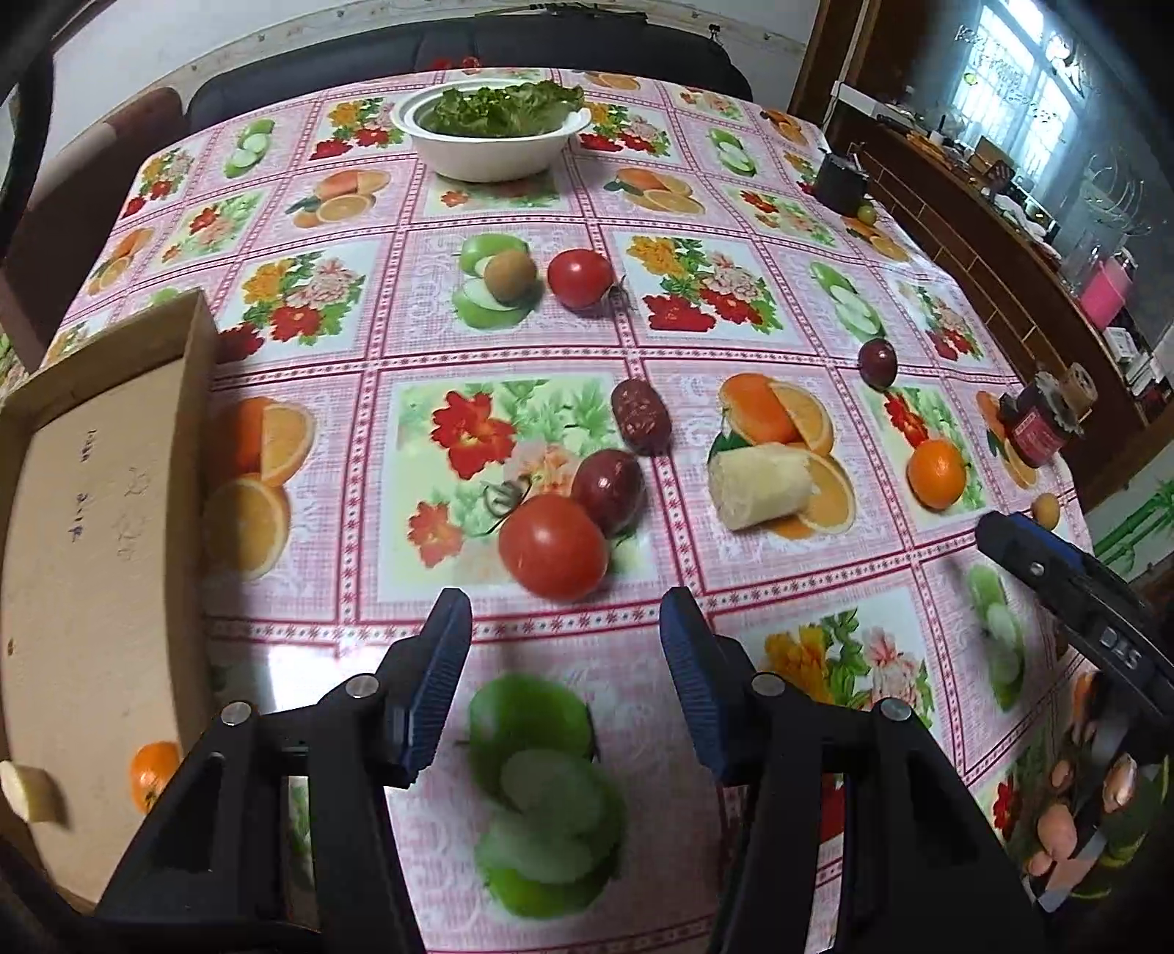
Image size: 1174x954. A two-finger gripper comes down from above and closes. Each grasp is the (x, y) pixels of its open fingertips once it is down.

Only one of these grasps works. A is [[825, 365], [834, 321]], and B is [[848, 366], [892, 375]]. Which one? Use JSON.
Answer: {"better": "B", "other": "misses"}

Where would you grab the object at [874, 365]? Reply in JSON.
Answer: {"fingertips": [[839, 357], [900, 385]]}

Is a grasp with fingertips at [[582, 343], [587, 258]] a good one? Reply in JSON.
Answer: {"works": true}

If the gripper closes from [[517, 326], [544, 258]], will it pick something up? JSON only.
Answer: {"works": false, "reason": "slips"}

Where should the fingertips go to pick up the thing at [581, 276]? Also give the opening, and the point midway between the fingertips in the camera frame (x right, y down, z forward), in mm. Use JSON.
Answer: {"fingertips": [[540, 258], [615, 341]], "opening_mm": 75, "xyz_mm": [5, -93, 214]}

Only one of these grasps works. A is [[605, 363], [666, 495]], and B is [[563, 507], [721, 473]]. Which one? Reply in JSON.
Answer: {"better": "A", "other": "misses"}

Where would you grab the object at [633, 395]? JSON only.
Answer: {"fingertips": [[588, 431], [679, 415]]}

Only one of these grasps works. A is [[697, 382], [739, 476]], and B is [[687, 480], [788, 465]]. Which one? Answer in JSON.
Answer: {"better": "B", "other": "finger_hits_object"}

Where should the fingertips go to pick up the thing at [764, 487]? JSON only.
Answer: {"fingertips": [[734, 443], [773, 551]]}

